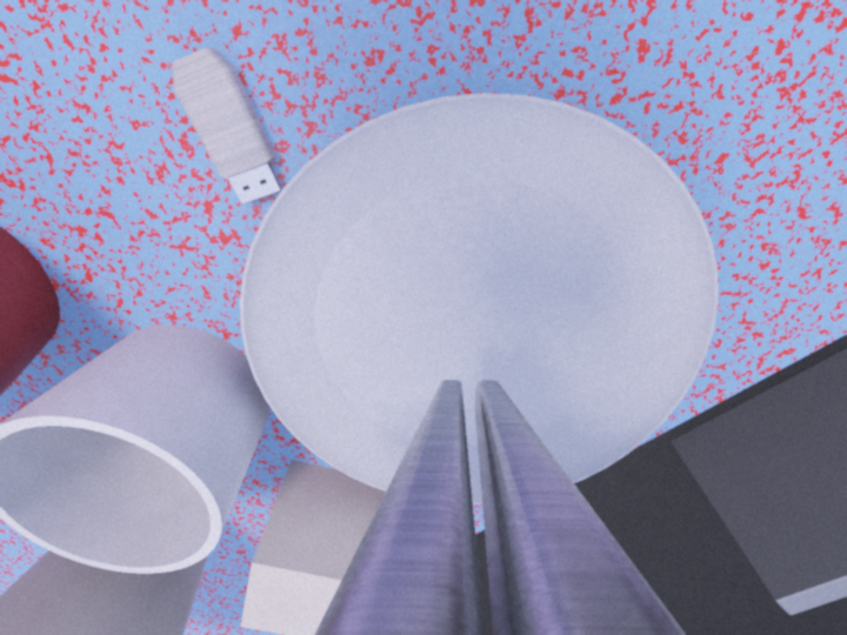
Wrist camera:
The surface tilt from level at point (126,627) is 81°.
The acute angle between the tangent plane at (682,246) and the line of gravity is 57°.
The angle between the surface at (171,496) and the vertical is 4°.
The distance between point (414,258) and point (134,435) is 99 millimetres.
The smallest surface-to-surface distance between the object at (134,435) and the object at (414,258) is 7 millimetres.
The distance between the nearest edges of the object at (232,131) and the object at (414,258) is 9 millimetres.
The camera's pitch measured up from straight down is 29°.
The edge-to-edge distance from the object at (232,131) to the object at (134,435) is 59 millimetres.
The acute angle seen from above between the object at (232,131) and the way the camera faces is 21°.
